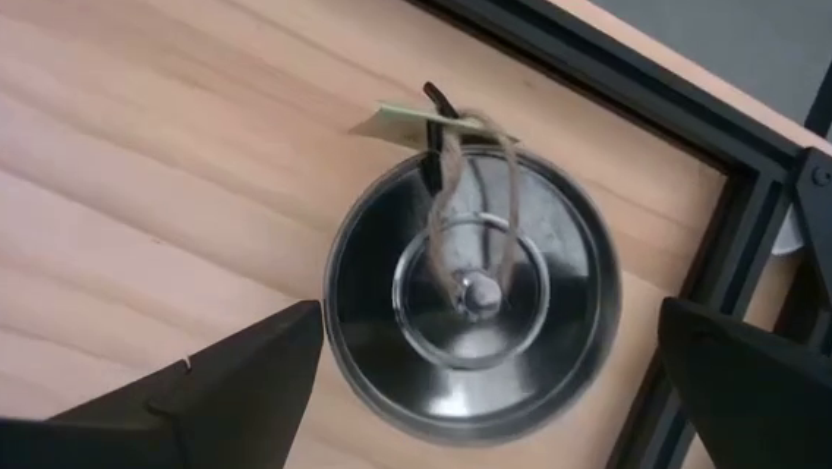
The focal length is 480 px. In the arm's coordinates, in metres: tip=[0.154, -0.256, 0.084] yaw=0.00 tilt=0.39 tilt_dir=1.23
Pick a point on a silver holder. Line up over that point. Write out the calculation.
Silver holder: pixel (473, 296)
Spot straight below the gripper: (486, 312)
Gap right in the picture ≈ -0.003 m
Gap up in the picture ≈ 0.004 m
Picture right, in the arm's axes = (cos(yaw), sin(yaw)) = (cos(0.00), sin(0.00)) = (1.000, 0.000)
Picture up, in the arm's axes = (-sin(yaw), cos(yaw)) = (0.000, 1.000)
Move = gap right * picture right + gap up * picture up = -0.003 * (1.000, 0.000) + 0.004 * (0.000, 1.000) = (-0.003, 0.004) m
Target = tip + move = (0.154, -0.256) + (-0.003, 0.004) = (0.151, -0.252) m
Length of the move = sqrt((-0.003)^2 + 0.004^2) = 0.005 m
Lined up before the move (within 0.02 m)? 0.005 < 0.02, so yes
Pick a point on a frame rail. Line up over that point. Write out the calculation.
Frame rail: pixel (702, 286)
Spot straight below the gripper: (486, 312)
Gap right in the picture ≈ 0.120 m
Gap up in the picture ≈ -0.003 m
Picture right, in the arm's axes = (cos(yaw), sin(yaw)) = (cos(0.00), sin(0.00)) = (1.000, 0.000)
Picture up, in the arm's axes = (-sin(yaw), cos(yaw)) = (0.000, 1.000)
Move = gap right * picture right + gap up * picture up = 0.120 * (1.000, 0.000) + (-0.003) * (0.000, 1.000) = (0.120, -0.003) m
Target = tip + move = (0.154, -0.256) + (0.120, -0.003) = (0.274, -0.259) m
Length of the move = sqrt(0.120^2 + (-0.003)^2) = 0.120 m
Lined up before the move (within 0.02 m)? 0.120 >= 0.02, so no
